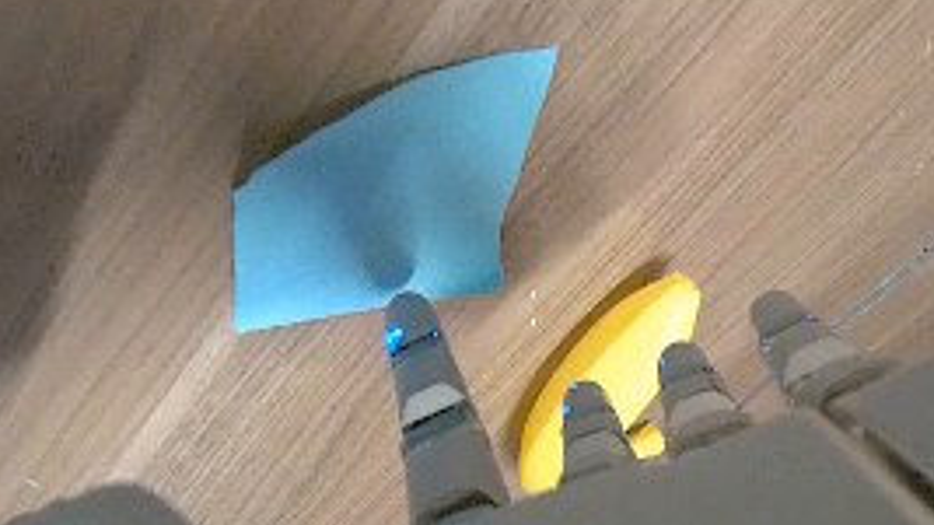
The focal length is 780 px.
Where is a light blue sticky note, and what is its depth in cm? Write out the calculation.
Position in the image: (372, 208)
Opposite edges: (235, 215), (518, 169)
Span in pixels = √((518 - 235)² + (215 - 169)²) = 287 px
True span ≈ 7.4 cm
Distance = focal length · true span / span in pixels = 780 · 7.4 / 287 = 20.1 cm
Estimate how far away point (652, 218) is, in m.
0.264
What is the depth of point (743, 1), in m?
0.202
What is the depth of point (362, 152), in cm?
17.9
